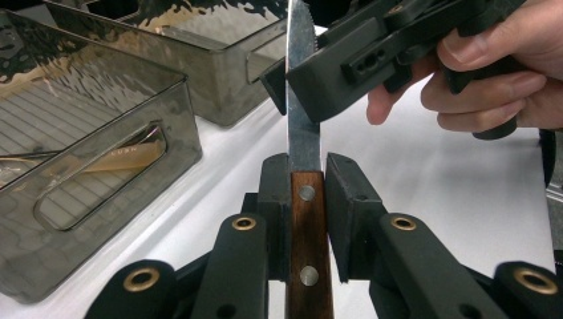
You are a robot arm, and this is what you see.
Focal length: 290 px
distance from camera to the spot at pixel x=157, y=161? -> Around 8.1 inches.
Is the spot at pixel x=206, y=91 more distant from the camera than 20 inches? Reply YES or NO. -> NO.
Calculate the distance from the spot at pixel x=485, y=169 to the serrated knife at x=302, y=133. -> About 8.8 inches, straight-line.
